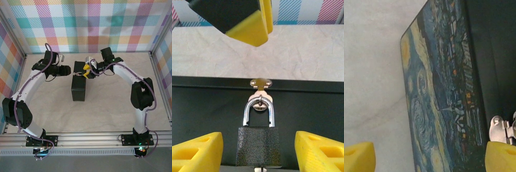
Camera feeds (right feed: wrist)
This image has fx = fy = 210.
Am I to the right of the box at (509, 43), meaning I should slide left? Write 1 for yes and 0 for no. 0
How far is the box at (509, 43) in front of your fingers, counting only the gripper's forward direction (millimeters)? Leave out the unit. 73
